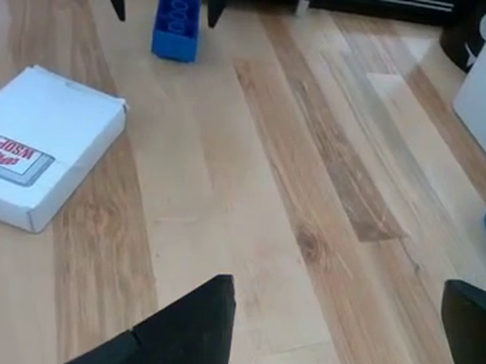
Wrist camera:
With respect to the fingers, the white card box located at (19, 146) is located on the left.
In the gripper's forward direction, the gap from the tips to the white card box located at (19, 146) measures 13.3 centimetres.
